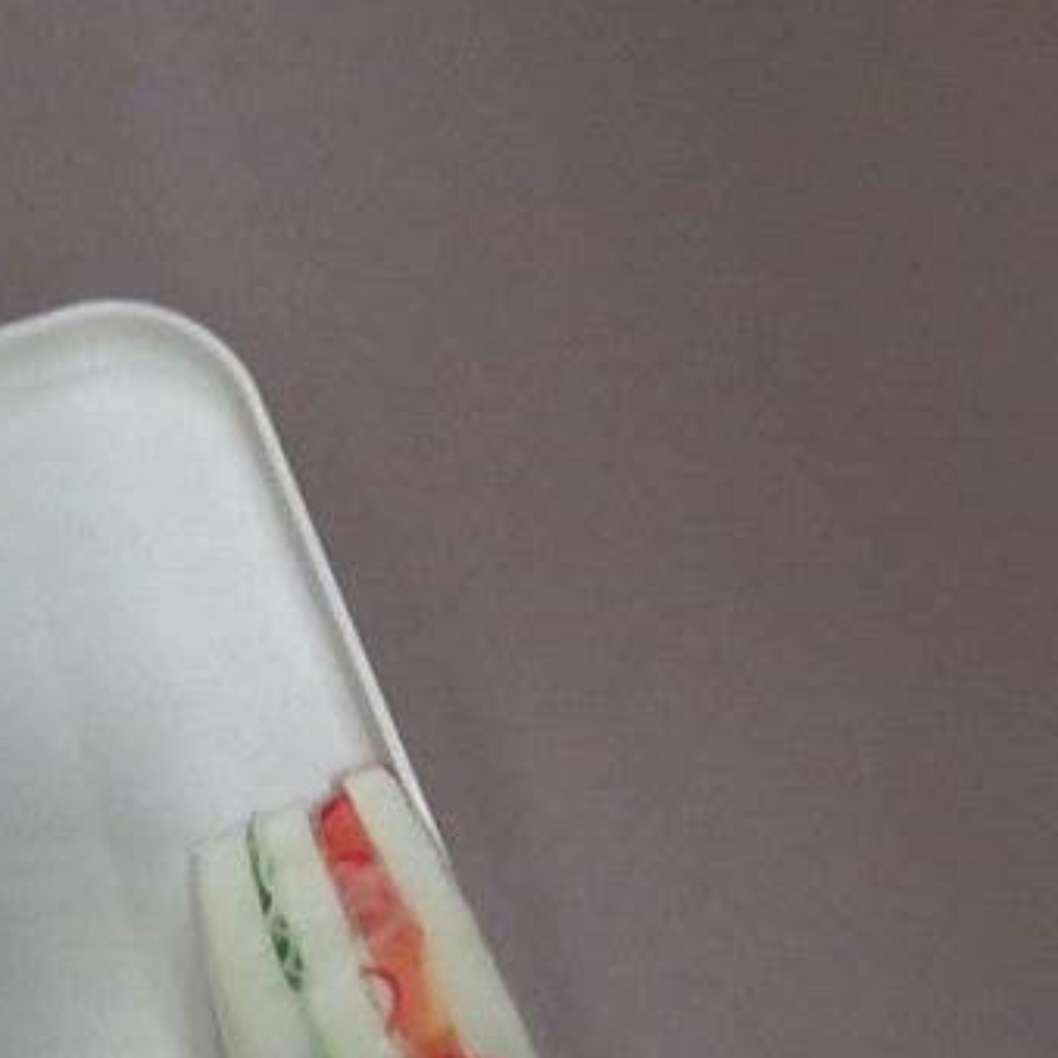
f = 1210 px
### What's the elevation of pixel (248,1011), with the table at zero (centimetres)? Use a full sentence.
Relative to the table, the height of pixel (248,1011) is 3.5 cm.

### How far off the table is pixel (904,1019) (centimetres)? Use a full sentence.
Pixel (904,1019) is 0.0 cm above the table.

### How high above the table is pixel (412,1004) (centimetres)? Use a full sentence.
Measured up from the table, pixel (412,1004) is at 4.7 cm.

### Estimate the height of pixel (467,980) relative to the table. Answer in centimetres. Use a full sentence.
Relative to the table, the height of pixel (467,980) is 4.3 cm.

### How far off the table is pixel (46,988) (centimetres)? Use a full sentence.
Relative to the table, the height of pixel (46,988) is 0.0 cm.

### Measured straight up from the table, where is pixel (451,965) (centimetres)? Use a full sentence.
Relative to the table, the height of pixel (451,965) is 4.1 cm.

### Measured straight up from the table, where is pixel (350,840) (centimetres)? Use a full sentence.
Relative to the table, the height of pixel (350,840) is 1.9 cm.

